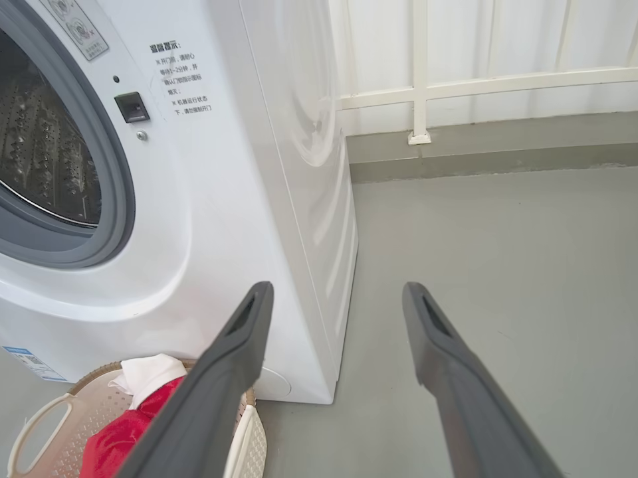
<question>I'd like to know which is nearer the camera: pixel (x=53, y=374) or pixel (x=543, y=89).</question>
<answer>Pixel (x=53, y=374)</answer>
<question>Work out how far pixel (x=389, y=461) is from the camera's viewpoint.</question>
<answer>43.8 cm</answer>
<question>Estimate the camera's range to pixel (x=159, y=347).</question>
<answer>46.2 cm</answer>
